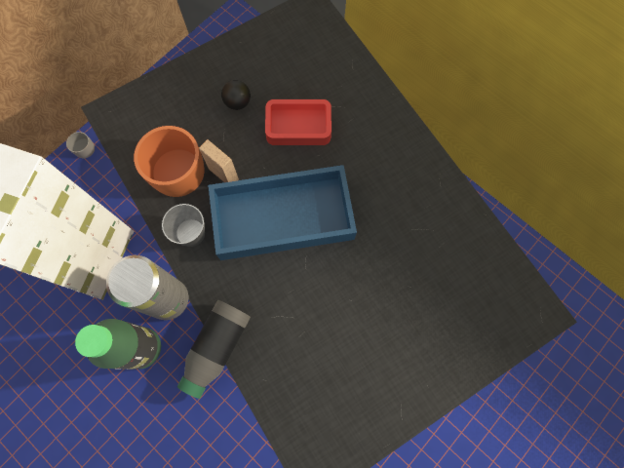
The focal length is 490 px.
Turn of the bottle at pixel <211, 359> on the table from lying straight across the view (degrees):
63
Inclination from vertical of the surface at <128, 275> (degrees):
90
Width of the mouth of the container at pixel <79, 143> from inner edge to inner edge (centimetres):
2.8
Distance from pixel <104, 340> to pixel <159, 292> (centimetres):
6.8
